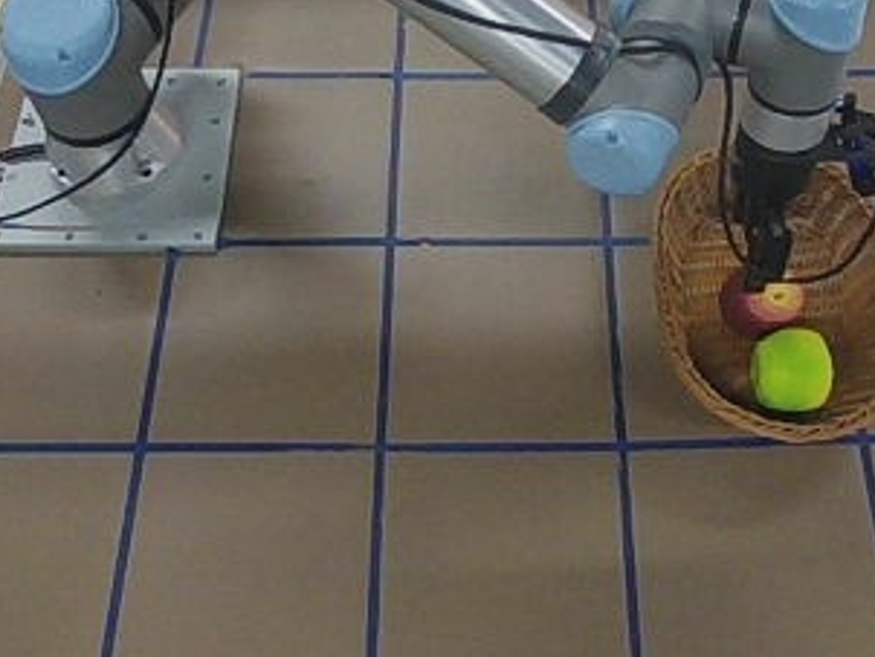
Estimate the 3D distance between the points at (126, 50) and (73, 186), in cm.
18.7
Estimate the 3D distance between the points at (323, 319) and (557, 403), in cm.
26.6
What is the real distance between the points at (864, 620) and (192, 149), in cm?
86.4
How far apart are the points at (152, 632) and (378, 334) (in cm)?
36.0
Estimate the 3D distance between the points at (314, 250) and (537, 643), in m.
0.485
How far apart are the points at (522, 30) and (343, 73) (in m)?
0.589
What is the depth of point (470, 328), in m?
1.132
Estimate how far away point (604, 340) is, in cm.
112.1
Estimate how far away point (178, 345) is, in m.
1.123
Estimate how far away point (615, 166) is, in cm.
78.1
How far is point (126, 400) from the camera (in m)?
1.090
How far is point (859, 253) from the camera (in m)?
1.118
